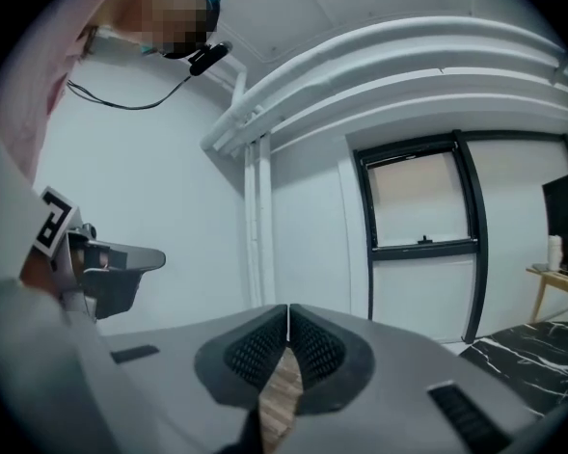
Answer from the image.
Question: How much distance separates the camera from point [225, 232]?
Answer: It's about 133.0 centimeters away.

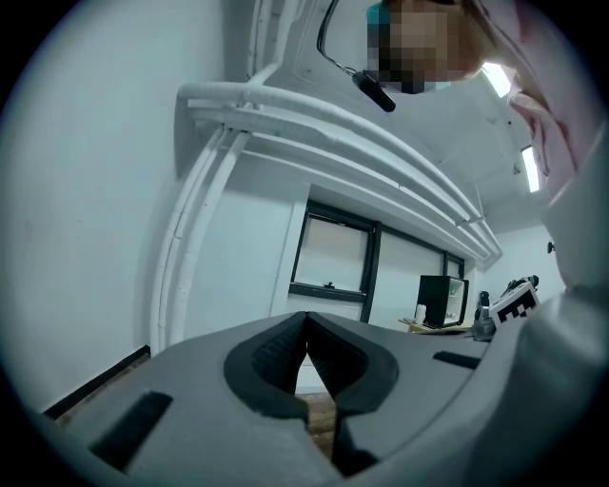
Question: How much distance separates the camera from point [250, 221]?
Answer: It's about 102.0 centimeters away.

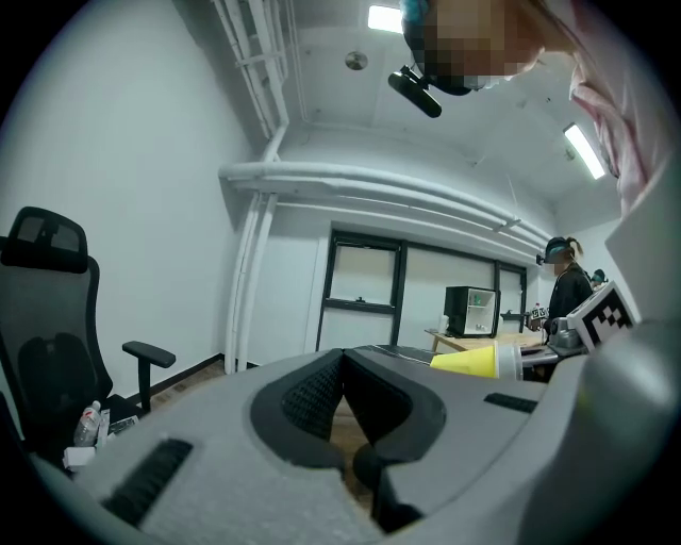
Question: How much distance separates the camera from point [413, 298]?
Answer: It's about 190.9 centimeters away.

